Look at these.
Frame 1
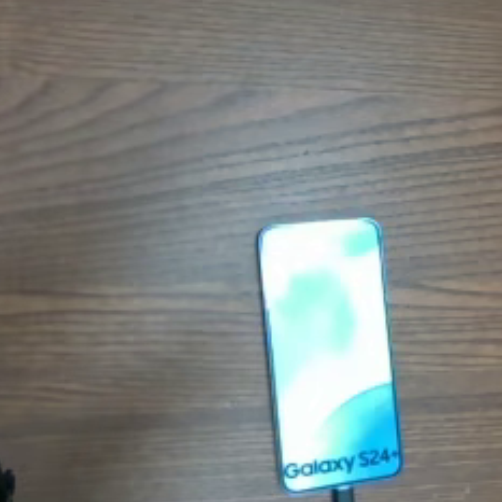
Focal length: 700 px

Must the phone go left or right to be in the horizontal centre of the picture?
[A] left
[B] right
A
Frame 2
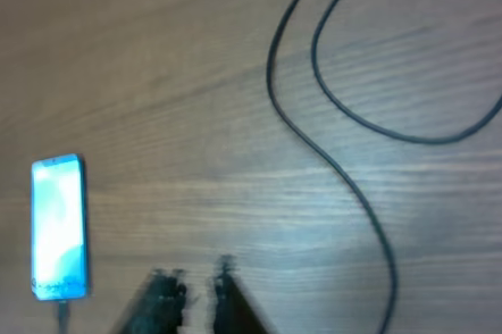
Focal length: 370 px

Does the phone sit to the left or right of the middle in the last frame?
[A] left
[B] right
A
